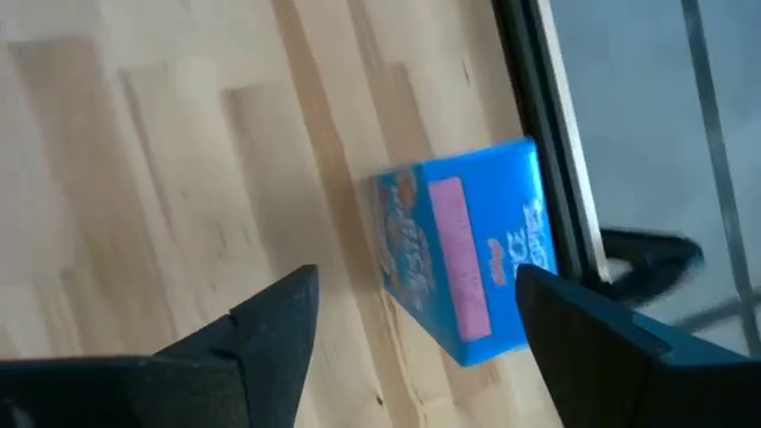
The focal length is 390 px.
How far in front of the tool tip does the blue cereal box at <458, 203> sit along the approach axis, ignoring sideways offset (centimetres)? Around 2.4 cm
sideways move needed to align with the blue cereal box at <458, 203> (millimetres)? Right by 13 mm
